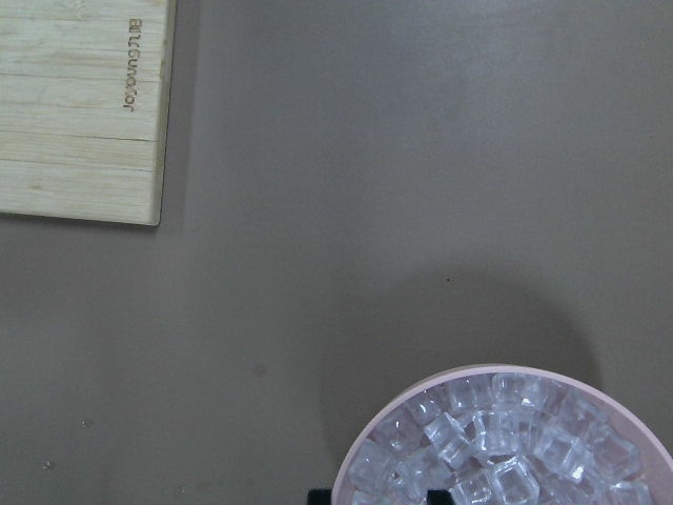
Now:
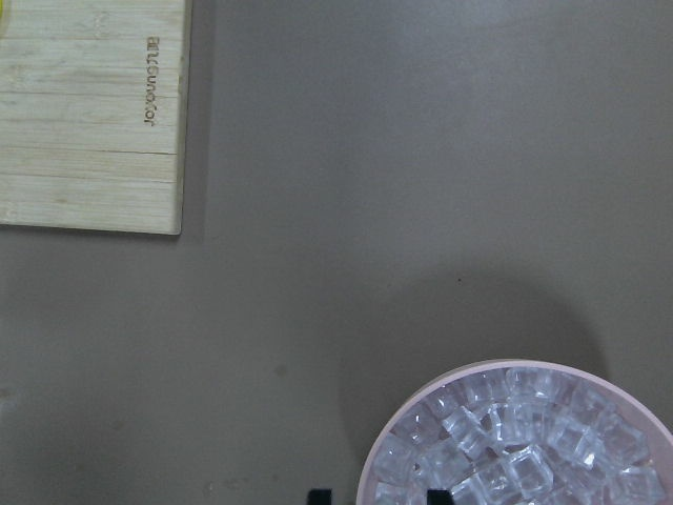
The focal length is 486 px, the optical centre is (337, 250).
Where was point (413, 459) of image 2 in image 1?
[392, 467]
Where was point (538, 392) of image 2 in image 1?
[525, 400]
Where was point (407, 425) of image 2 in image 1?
[387, 431]
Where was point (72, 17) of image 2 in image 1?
out of view
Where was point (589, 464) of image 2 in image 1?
[577, 477]
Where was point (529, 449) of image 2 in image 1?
[515, 460]
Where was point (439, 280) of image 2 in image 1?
[426, 280]
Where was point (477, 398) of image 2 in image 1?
[461, 404]
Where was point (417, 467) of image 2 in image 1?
[397, 476]
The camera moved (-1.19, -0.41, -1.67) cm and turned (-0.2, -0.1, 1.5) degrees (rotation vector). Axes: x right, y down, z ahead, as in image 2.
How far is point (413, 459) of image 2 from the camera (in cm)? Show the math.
Same point in image 1: (392, 467)
Lens distortion: small
With the camera's turn undone = (392, 467) rotated by (0.2, 0.1, -1.5) degrees = (398, 463)
Parallax in x = 398 − 413 = -15 px
Pixels from centre = 398 − 337 = 61 px
Depth = (focal length × move right − pixels from centre × move ahead) / parallax = (486 × (-1.19) − 61 × (-1.67)) / (-15) = (-578.34 − (-101.87)) / (-15) = -476.47 / (-15) = 31.8 cm
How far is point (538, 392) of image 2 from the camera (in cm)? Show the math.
Same point in image 1: (525, 400)
Lens distortion: small
With the camera's turn undone = (525, 400) rotated by (0.2, 0.1, -1.5) degrees = (530, 393)
Parallax in x = 530 − 538 = -8 px, too small to triangulate
Depth by eye ≈ 30.3 cm
